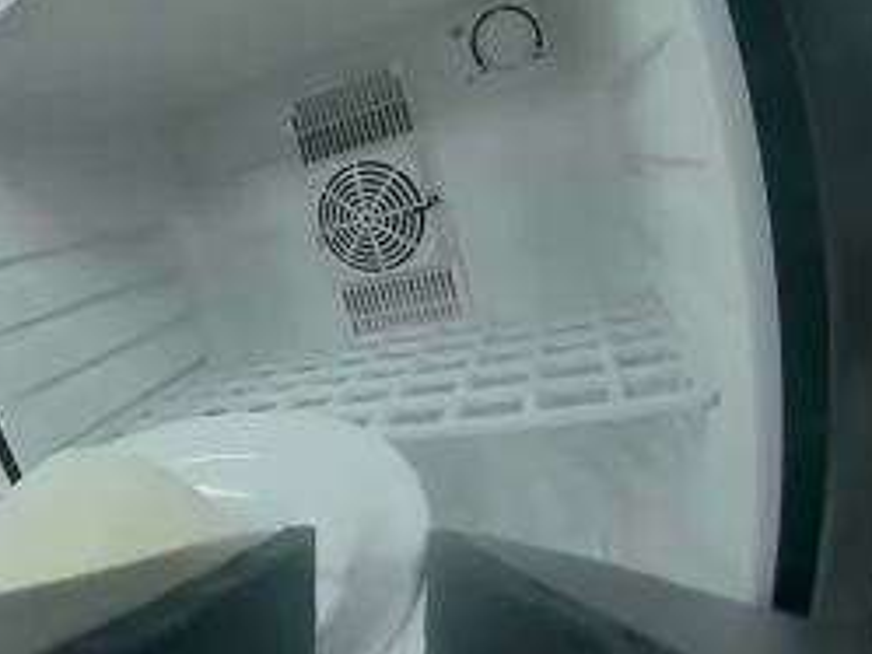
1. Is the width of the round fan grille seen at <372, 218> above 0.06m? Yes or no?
Yes
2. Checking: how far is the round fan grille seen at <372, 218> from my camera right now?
Approx. 0.370m
